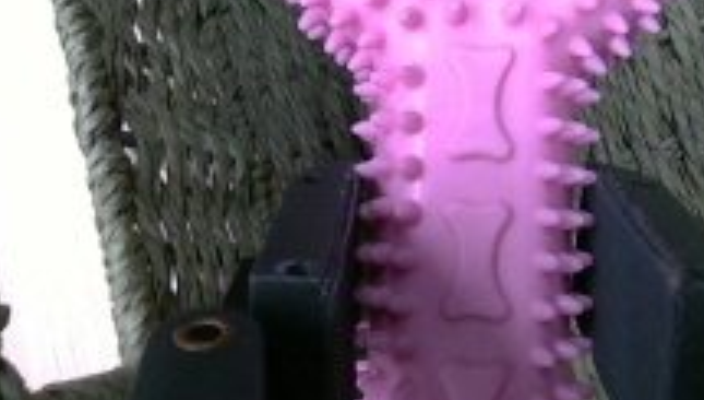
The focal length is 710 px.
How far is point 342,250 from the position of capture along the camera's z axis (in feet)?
0.24

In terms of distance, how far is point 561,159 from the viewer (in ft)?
0.25

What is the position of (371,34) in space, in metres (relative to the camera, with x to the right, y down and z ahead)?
(0.002, -0.018, 0.079)

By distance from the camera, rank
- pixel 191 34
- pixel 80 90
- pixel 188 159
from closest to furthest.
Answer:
pixel 80 90 → pixel 188 159 → pixel 191 34

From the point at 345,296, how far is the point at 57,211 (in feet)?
0.53

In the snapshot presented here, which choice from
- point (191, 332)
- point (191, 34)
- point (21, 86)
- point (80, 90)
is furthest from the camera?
point (21, 86)

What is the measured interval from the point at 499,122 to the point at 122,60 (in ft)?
0.28

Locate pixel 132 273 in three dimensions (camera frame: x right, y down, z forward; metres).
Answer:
(-0.031, 0.010, 0.104)

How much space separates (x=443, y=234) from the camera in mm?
76

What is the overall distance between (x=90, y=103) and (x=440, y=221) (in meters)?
0.07

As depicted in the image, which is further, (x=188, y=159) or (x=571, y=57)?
(x=188, y=159)

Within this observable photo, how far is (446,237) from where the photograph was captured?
3.01 inches

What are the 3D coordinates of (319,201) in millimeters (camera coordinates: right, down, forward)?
(-4, 0, 84)

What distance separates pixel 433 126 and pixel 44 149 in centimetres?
16.7

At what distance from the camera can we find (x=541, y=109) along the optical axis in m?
0.08

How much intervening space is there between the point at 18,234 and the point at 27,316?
2.4cm

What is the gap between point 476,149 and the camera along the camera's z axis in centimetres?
7.6

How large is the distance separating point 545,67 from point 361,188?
27mm

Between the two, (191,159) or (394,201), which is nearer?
(394,201)

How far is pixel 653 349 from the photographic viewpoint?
70 millimetres

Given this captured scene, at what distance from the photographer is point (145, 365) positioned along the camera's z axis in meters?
0.06

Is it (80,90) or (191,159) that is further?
(191,159)

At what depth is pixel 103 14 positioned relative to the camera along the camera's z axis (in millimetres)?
131
